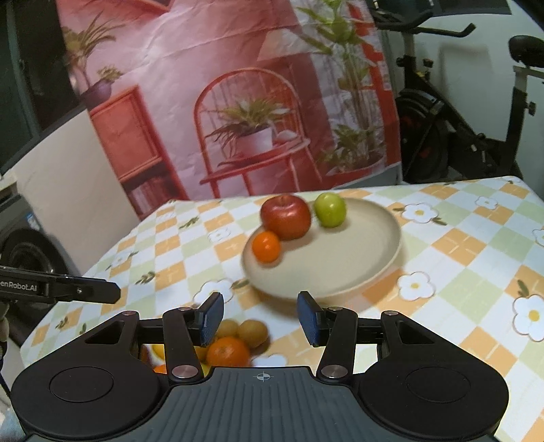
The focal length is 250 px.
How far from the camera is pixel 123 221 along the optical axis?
1154mm

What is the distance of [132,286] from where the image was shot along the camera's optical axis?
383 millimetres

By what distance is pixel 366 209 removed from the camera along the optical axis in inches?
12.65

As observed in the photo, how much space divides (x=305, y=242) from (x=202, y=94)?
28.16 inches

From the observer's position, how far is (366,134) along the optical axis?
1.005m

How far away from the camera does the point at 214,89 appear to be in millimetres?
769

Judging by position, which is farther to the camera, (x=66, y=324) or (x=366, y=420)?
(x=66, y=324)

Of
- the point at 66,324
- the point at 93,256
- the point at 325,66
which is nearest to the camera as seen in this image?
the point at 66,324

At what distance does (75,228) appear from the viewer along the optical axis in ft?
3.541

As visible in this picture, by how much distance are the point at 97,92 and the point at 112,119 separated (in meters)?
0.126

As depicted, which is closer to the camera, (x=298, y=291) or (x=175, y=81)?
(x=298, y=291)

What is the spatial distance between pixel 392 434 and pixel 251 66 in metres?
0.981

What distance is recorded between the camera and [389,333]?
0.234ft

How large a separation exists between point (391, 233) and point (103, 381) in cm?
29.7

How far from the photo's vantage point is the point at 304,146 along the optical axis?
96.1 cm

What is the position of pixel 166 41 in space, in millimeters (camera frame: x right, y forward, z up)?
(-325, 633, 676)

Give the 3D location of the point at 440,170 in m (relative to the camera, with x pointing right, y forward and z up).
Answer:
(0.882, 0.982, 0.330)

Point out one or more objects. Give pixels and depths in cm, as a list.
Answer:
- small orange [267, 246]: 30.8 cm
- beige plate [360, 252]: 28.0 cm
- printed backdrop [221, 102]: 79.8 cm
- green fruit [329, 210]: 32.3 cm
- red apple [287, 216]: 31.4 cm
